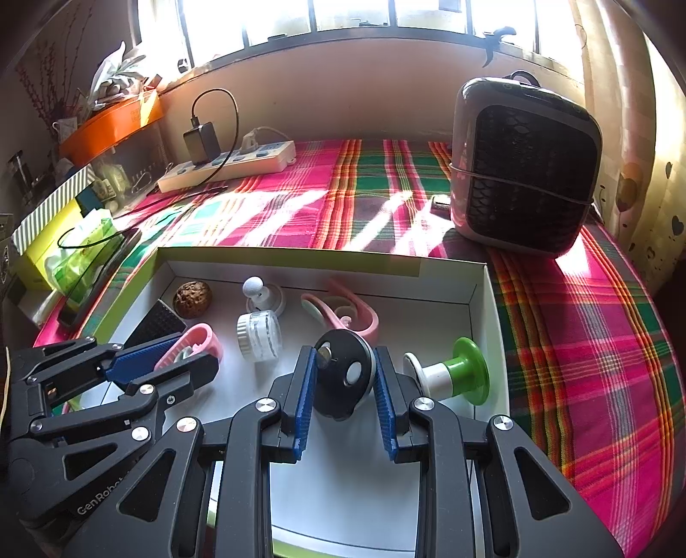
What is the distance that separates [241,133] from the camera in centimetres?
45.4

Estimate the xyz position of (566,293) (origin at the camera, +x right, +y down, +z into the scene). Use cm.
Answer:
(17.8, 0.4, 15.2)

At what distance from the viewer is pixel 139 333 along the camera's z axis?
13.4cm

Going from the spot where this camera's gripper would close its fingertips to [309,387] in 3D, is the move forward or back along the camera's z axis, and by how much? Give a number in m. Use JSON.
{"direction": "back", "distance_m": 0.036}

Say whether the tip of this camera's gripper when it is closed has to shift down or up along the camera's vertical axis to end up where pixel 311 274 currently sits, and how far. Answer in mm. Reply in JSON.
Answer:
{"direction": "up", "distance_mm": 45}

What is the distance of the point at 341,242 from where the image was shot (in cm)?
21.2

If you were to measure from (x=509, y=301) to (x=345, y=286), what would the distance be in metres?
0.114

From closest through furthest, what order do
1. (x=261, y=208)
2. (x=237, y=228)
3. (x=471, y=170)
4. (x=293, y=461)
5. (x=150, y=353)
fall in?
1. (x=293, y=461)
2. (x=150, y=353)
3. (x=471, y=170)
4. (x=237, y=228)
5. (x=261, y=208)

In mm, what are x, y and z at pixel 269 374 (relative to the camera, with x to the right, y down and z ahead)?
(-40, 48, 139)

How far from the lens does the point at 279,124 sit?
1.433 feet

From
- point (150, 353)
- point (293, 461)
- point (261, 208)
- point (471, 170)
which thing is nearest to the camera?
point (293, 461)

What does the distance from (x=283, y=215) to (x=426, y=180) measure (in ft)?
0.562

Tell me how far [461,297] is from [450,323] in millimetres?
18

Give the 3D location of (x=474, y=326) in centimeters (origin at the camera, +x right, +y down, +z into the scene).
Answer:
(7.6, 2.2, 13.7)

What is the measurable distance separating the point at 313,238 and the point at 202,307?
0.349ft

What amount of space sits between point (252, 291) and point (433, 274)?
4.01 inches

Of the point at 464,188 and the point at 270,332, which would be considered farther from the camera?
the point at 464,188

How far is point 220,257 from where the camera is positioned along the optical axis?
0.566ft

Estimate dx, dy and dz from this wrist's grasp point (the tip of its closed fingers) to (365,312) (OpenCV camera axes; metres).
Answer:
(0.012, -0.024, 0.010)

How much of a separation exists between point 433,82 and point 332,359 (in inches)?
18.80

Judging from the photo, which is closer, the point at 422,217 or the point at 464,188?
the point at 464,188

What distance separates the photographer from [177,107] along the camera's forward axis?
406 millimetres

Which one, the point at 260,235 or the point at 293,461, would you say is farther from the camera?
the point at 260,235

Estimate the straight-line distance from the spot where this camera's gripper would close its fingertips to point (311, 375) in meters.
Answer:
0.031

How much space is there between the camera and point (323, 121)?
1.395 feet

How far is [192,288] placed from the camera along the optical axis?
0.158 metres

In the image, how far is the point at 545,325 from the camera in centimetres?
13.8
